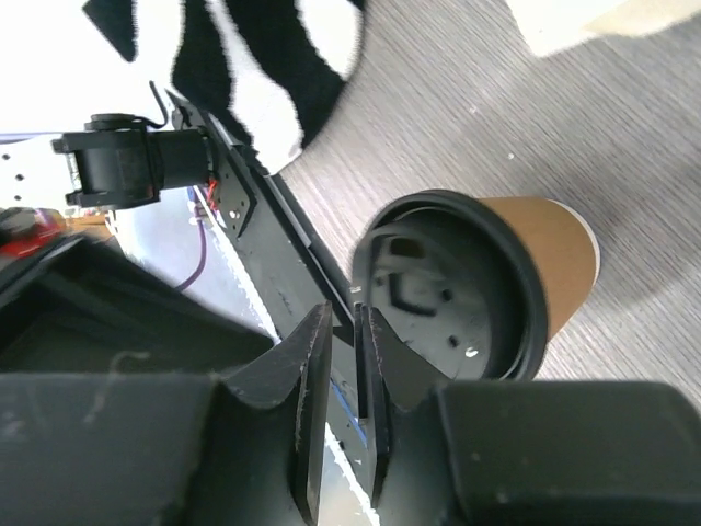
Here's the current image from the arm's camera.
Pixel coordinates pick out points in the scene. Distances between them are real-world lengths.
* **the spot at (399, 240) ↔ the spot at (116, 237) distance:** 98.0 cm
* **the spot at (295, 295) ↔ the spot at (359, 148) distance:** 17.5 cm
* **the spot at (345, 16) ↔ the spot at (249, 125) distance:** 10.0 cm
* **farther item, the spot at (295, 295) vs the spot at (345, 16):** the spot at (295, 295)
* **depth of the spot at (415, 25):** 25.4 cm
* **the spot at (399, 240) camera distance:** 16.0 cm
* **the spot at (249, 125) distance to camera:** 31.5 cm
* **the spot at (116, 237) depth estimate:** 96.8 cm
